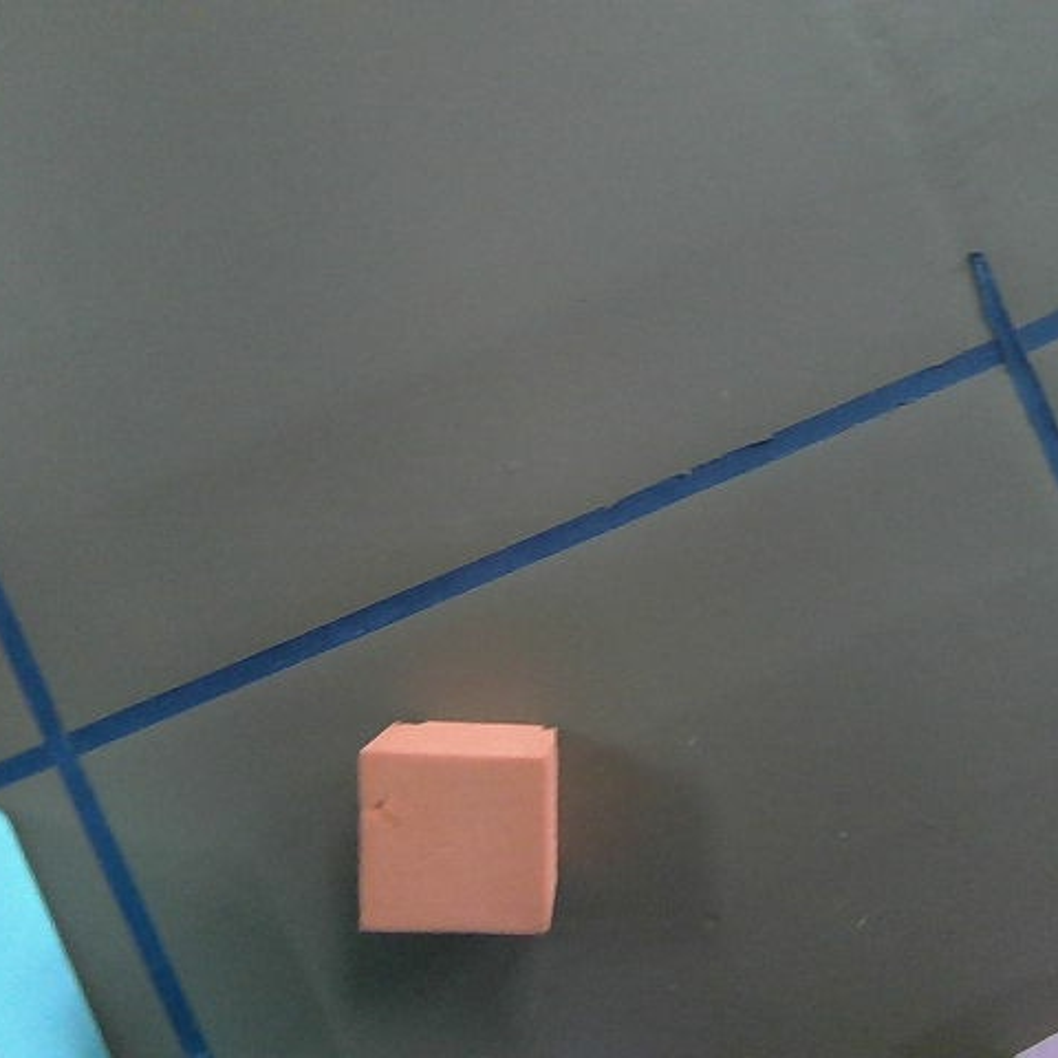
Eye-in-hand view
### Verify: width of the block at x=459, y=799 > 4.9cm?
yep

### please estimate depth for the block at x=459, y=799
33.8cm

